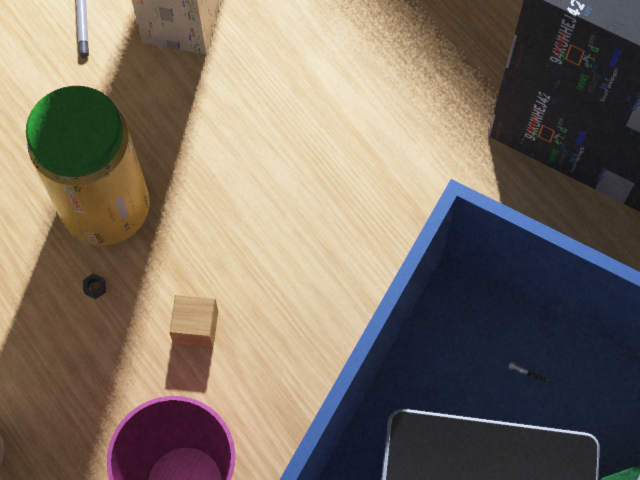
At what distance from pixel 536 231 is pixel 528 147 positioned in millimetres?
157

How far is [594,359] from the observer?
3.113ft

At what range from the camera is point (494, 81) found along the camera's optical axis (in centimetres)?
104.1

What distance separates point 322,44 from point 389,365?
283 millimetres

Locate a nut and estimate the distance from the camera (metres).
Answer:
[91, 280], 0.971 metres

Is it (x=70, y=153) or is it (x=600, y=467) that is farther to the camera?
(x=600, y=467)

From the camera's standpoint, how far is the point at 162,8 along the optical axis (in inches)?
39.19

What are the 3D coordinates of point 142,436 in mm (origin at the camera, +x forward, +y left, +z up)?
(875, 123, -136)

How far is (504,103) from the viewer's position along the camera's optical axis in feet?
3.16

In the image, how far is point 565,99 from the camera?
0.91m

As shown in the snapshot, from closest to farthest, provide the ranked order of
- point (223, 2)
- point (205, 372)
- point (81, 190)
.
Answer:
point (81, 190) → point (205, 372) → point (223, 2)

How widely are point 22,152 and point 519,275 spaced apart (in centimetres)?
40.8

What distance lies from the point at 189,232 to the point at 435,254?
0.20 meters

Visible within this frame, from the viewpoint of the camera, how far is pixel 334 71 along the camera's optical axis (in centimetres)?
104.5

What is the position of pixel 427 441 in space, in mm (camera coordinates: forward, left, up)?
(867, -74, -139)

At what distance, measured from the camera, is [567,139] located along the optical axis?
95.9 centimetres

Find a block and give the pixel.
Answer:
(194, 321)

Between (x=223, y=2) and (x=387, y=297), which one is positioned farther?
(x=223, y=2)

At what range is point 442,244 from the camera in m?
0.94
